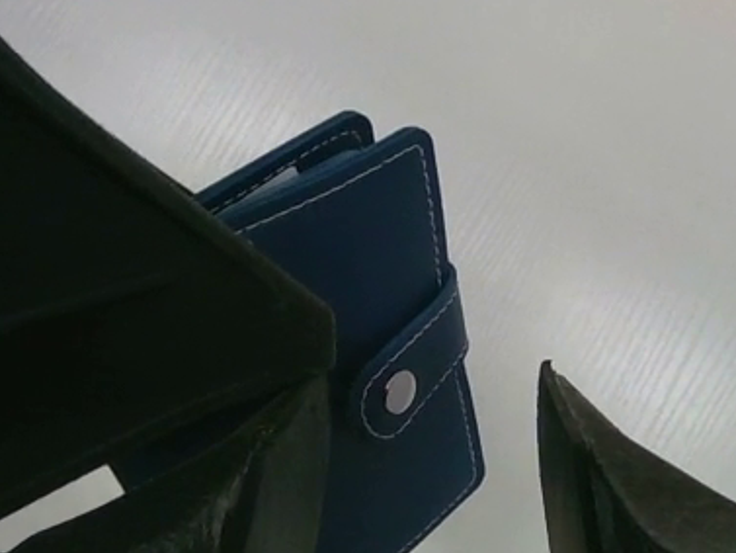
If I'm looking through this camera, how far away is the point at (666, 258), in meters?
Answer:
0.373 meters
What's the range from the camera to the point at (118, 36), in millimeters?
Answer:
390 millimeters
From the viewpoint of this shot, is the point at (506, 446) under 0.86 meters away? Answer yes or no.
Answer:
Yes
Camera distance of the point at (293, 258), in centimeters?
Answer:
14.1 centimeters
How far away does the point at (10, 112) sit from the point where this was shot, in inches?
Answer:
3.9 inches
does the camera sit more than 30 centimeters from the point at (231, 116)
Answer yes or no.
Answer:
Yes
